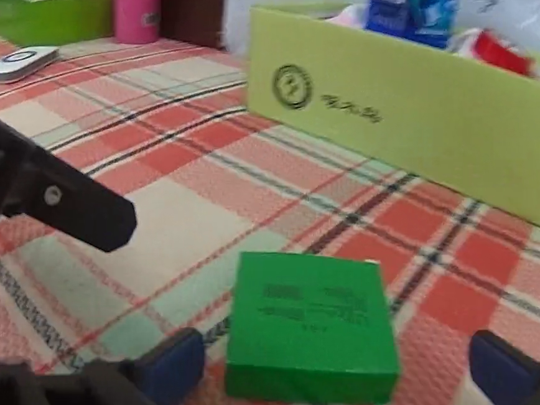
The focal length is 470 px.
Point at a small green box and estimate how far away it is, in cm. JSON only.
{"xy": [311, 326], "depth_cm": 14.7}
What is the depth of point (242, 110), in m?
0.372
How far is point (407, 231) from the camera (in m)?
0.258
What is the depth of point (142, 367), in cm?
9.9
